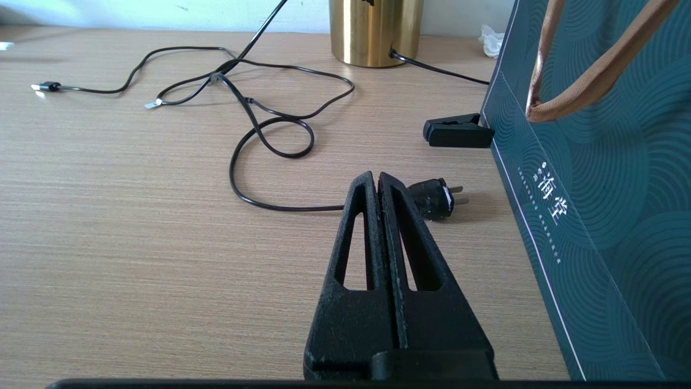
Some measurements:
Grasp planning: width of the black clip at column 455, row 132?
3.1 centimeters

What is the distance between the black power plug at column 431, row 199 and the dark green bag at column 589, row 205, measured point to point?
10.2 centimeters

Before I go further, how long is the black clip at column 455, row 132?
6.7 centimeters

